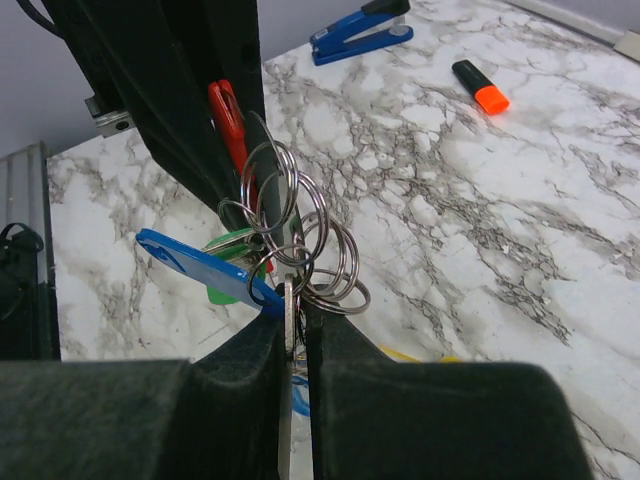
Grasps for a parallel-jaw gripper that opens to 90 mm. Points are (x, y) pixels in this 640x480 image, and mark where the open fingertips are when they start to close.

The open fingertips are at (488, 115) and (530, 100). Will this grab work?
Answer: No

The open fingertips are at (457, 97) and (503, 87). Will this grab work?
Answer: Yes

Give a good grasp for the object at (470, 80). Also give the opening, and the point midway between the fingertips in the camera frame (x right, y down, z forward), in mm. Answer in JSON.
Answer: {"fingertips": [[457, 96], [497, 82]], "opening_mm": 54, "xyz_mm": [188, -184, 473]}

